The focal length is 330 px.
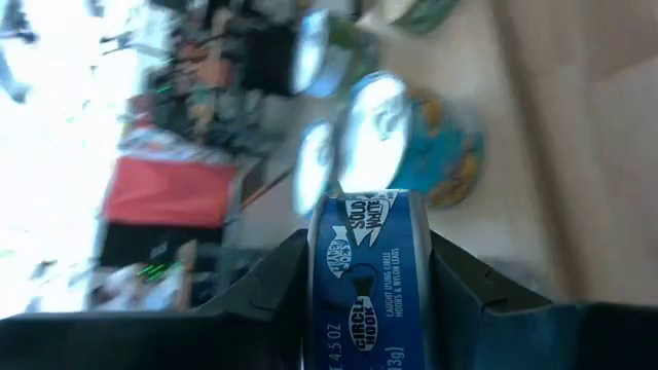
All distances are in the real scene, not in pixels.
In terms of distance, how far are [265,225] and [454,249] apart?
3.686 metres

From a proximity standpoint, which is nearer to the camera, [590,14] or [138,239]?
[590,14]

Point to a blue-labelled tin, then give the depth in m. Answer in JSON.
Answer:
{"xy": [359, 283], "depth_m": 0.079}

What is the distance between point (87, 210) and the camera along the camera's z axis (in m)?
3.645

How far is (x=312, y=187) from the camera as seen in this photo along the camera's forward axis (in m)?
0.290

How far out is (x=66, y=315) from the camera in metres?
0.035

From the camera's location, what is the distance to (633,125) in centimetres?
18.0

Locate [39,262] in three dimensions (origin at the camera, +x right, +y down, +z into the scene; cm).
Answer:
(-301.4, 76.5, 340.4)

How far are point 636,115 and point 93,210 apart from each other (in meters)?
4.482

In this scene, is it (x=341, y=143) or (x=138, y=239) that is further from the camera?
(x=138, y=239)

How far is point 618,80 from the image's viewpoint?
0.620 feet

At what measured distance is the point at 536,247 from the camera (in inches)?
6.80

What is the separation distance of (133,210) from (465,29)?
4239 mm

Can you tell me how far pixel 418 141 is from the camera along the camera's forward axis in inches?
7.14

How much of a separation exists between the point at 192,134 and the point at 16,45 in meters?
1.700

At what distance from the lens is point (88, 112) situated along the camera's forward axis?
3410 mm

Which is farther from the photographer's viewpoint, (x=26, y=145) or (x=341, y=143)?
(x=26, y=145)

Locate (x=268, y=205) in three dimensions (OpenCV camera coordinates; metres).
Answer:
(-0.699, 0.184, 3.740)
